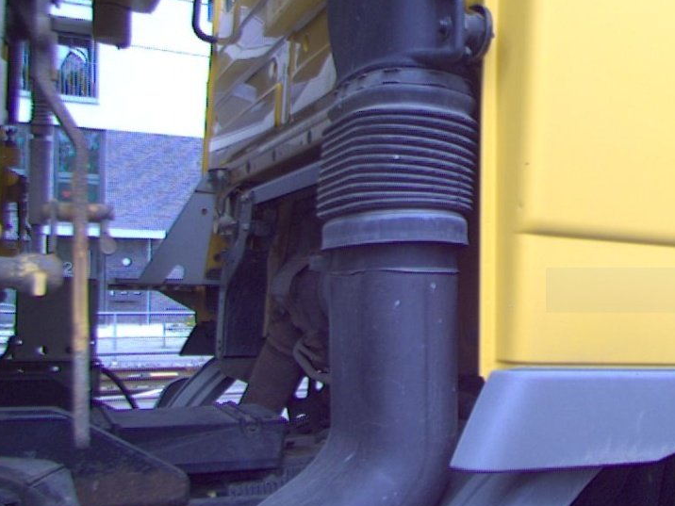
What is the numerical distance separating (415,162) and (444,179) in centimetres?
5

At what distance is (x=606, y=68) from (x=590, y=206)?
0.71ft

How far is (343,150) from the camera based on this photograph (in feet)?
3.97

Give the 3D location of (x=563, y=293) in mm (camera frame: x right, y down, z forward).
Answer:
(341, 58, 1393)

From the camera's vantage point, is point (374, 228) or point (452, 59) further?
point (452, 59)

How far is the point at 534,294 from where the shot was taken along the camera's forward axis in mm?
1386

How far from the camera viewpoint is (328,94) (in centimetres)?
119

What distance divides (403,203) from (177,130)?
90.9 inches

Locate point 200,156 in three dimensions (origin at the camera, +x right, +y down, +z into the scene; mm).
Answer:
(-420, -294, 3162)

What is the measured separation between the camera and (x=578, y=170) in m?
1.47

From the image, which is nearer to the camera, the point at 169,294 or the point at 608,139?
the point at 608,139

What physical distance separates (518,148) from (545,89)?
0.34ft

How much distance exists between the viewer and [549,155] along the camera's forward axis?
1463 millimetres

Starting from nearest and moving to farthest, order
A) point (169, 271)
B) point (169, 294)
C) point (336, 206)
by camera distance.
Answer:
point (336, 206) → point (169, 271) → point (169, 294)

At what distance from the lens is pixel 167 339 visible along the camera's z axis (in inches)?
138

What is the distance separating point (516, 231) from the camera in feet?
4.82

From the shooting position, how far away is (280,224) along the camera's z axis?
1240 mm

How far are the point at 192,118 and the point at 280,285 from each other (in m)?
2.05

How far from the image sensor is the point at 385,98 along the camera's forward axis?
1182 millimetres

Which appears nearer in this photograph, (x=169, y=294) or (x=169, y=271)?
(x=169, y=271)

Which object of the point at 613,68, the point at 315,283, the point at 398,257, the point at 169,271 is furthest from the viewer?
the point at 169,271

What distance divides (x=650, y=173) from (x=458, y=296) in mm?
378

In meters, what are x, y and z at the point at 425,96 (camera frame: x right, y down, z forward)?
(0.13, -0.22, 1.40)
